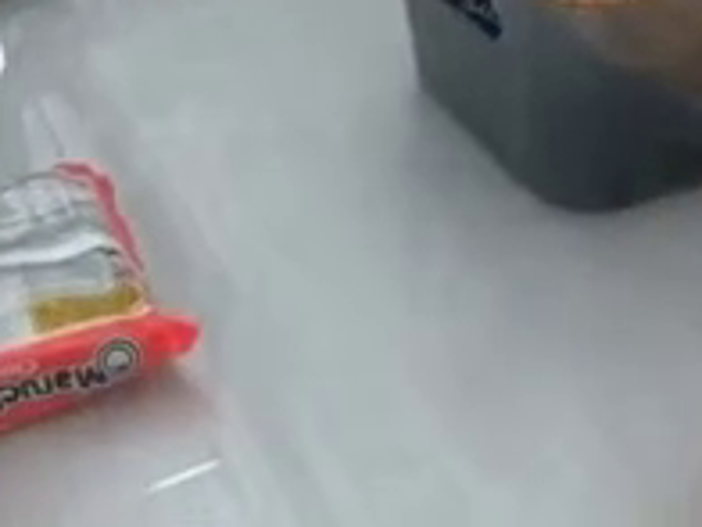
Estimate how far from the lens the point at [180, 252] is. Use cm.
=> 41.0 centimeters.
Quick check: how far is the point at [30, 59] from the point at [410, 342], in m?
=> 0.254 meters.
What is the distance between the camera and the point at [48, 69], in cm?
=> 51.5 centimeters.
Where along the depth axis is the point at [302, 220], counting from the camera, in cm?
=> 41.8 centimeters.
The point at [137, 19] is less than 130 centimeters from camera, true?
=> Yep.
